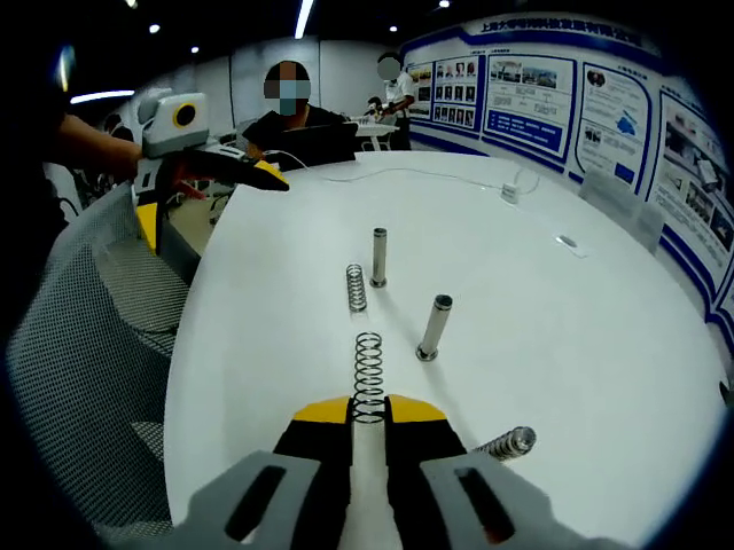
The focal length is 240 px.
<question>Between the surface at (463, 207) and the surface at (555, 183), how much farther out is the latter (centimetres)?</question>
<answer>approx. 34.9 centimeters</answer>
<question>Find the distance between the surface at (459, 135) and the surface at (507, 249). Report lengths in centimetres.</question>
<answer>approx. 326.6 centimeters</answer>
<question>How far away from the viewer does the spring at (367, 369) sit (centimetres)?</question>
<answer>approx. 16.9 centimeters</answer>
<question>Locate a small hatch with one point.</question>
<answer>not found</answer>
